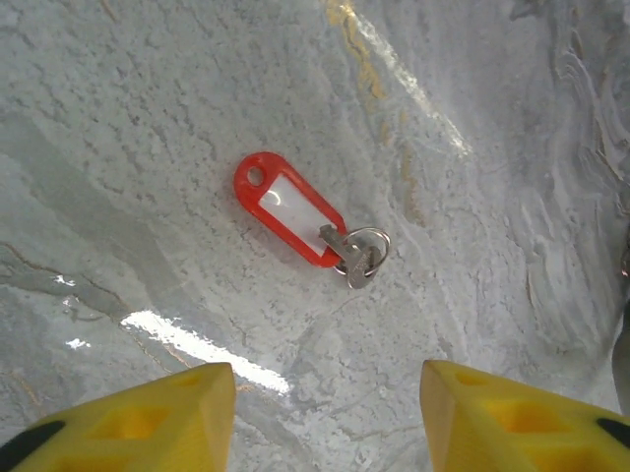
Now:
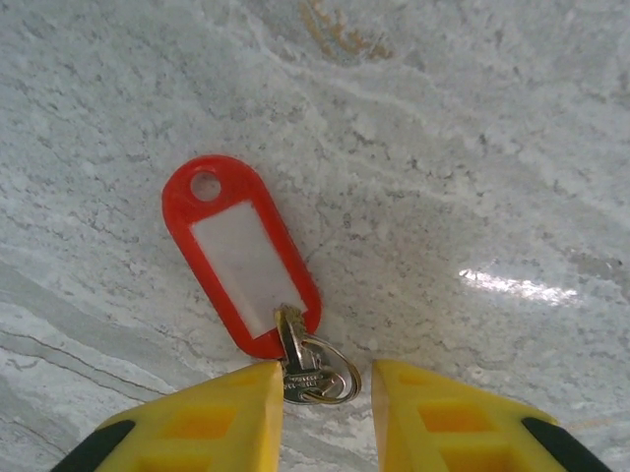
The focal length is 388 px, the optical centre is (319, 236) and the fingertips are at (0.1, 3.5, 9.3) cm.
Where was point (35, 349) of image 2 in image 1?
[110, 306]
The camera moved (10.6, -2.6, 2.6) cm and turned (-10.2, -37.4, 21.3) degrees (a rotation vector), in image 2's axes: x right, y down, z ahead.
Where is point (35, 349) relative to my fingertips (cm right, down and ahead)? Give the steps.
Same point in image 1: (110, 306)
Lens distortion: small
With the camera's turn undone = (110, 306) rotated by (10.2, 37.4, -21.3) degrees = (400, 250)
Disparity in x = 400 − 35 = 365 px
Pixels from centre = 400 − 319 = 81 px
Depth = (focal length × move right − pixels from centre × move ahead) ÷ disparity = (388 × 10.6 − 81 × 2.6) ÷ 365 = (4112.8 − 210.6) ÷ 365 = 3902.2 ÷ 365 = 10.7 cm
Right of the camera ≈ -8.0 cm
Down from the camera ≈ 3.2 cm
Offset = (right, down, depth) − fingertips = (-8.0, 3.2, 10.7) − (0.1, 3.5, 9.3) = (-8.1, -0.3, 1.4) cm
If I closed now, would that point be between the fingertips? no
